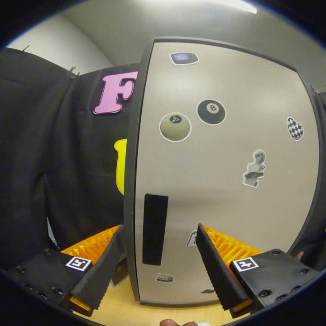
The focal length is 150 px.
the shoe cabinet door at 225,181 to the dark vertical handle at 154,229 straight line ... 0.132m
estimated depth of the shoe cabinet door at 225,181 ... 0.196m
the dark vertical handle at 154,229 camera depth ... 0.205m
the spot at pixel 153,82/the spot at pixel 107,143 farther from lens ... the spot at pixel 107,143
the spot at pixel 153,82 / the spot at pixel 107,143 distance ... 0.547m
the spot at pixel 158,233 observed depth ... 0.205m
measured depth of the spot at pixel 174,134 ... 0.203m
